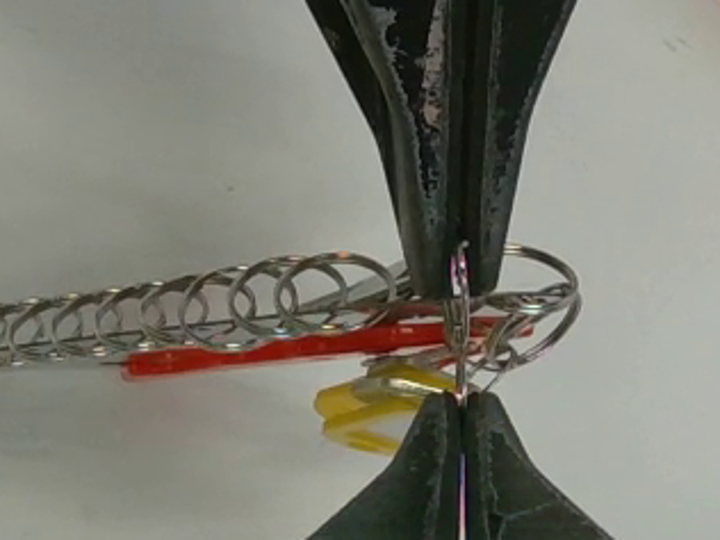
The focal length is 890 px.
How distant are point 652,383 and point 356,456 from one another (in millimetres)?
170

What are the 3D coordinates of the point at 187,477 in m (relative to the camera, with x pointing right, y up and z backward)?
(-0.050, -0.061, -0.267)

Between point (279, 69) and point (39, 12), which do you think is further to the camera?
point (279, 69)

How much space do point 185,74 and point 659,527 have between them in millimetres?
275

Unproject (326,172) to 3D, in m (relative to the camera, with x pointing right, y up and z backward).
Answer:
(-0.011, 0.034, -0.317)

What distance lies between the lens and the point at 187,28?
0.973 ft

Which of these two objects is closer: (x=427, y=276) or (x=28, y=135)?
(x=427, y=276)

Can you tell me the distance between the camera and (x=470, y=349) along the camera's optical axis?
152 millimetres

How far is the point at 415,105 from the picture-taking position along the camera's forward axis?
12.3 centimetres

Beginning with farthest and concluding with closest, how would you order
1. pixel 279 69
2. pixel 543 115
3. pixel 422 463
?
pixel 543 115 > pixel 279 69 > pixel 422 463

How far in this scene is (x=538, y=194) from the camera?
37.9 cm

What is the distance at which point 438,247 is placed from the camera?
0.142 meters

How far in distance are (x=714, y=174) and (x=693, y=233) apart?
45 millimetres

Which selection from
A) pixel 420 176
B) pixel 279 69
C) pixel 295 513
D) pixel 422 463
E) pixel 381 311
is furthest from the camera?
pixel 279 69

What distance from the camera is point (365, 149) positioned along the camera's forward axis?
32.9 cm

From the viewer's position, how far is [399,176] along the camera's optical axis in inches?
5.33

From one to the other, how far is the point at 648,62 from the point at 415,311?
0.341 m

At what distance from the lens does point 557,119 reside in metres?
0.396

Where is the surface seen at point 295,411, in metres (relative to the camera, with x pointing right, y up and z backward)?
(-0.020, -0.046, -0.292)

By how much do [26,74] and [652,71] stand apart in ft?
1.018

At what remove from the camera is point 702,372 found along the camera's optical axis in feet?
1.397

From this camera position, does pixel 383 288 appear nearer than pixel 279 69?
Yes

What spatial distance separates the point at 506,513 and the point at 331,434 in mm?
88
